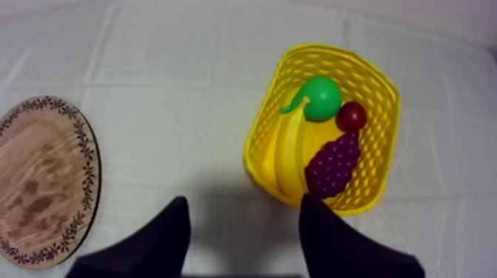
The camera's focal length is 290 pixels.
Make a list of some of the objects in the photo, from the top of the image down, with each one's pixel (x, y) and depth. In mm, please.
yellow plastic basket: [359, 80], 399 mm
green toy fruit: [325, 96], 394 mm
red toy fruit: [351, 116], 409 mm
brown decorative plate: [50, 173], 382 mm
red toy fruit: [328, 174], 378 mm

